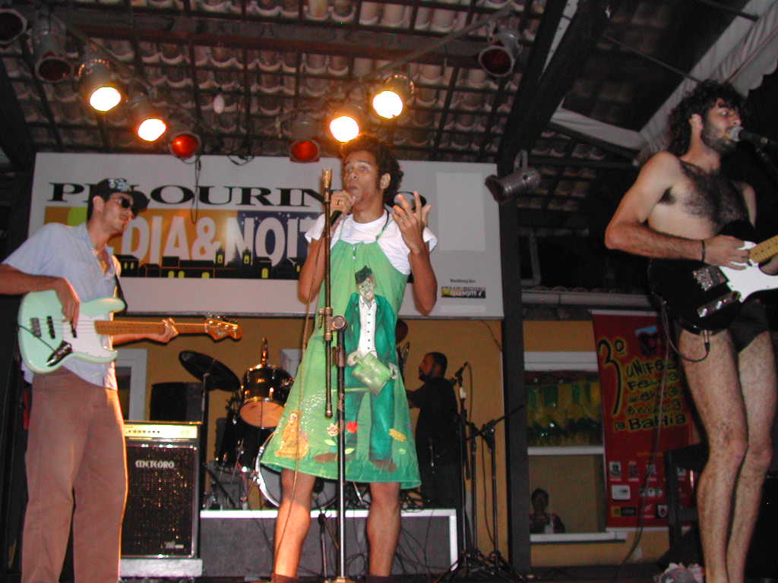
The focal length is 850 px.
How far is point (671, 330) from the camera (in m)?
2.699
